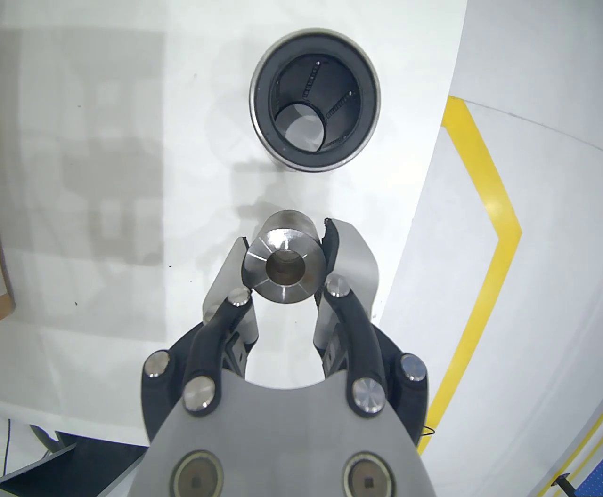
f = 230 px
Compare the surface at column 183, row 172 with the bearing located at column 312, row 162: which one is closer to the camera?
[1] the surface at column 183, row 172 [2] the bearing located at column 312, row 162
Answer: 2
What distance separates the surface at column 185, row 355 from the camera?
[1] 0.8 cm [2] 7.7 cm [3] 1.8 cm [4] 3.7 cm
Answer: 2
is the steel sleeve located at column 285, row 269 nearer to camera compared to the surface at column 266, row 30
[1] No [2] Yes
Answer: 2
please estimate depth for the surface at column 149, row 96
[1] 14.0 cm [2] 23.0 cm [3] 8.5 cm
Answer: 1
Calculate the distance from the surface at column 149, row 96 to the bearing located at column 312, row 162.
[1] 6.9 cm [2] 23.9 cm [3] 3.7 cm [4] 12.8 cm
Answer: 4
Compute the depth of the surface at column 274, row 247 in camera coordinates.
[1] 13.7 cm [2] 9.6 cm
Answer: 2
